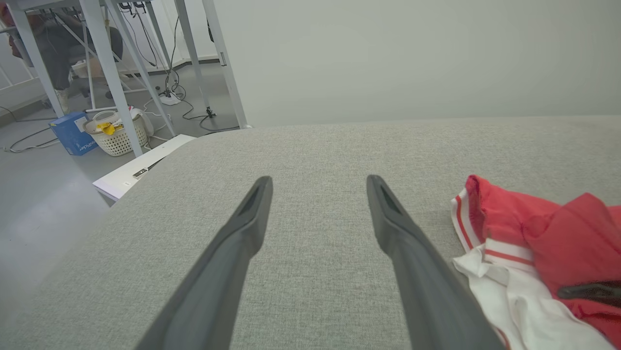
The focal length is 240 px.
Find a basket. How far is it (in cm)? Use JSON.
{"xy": [115, 145], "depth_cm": 101.5}
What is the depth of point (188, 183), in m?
0.300
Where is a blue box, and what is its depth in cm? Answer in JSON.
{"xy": [78, 142], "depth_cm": 106.6}
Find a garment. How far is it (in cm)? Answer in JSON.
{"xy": [510, 219], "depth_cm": 17.4}
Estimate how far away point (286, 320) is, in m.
0.157
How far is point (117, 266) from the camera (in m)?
0.211
